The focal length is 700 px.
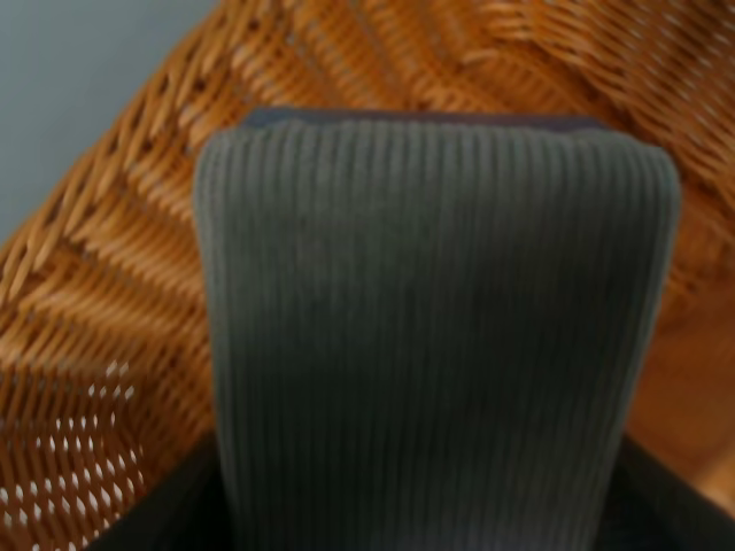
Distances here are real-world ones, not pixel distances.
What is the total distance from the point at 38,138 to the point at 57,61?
0.037m

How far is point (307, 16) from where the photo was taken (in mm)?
238

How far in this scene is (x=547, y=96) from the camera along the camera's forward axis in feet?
0.874

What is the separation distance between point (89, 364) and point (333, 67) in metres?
0.149

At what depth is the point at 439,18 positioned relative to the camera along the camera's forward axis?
0.259 meters

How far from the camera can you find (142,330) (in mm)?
282

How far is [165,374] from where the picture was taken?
28.9 cm

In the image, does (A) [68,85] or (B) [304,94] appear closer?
(B) [304,94]

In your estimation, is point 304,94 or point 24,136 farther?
point 24,136

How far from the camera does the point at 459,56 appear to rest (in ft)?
0.891

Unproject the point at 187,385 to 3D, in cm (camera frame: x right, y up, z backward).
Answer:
(-7.3, -4.6, -28.6)

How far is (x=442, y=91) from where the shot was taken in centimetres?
27.6

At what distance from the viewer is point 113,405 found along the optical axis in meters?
0.287

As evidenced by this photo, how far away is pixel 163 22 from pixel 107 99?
0.043m

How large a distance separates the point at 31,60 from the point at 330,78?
0.163 m

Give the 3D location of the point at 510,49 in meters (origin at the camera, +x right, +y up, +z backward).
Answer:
(0.055, 0.084, -0.266)

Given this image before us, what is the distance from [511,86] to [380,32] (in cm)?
5.5

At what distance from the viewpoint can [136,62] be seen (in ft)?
1.043

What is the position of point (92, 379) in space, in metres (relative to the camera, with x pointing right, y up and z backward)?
(-0.109, -0.043, -0.280)
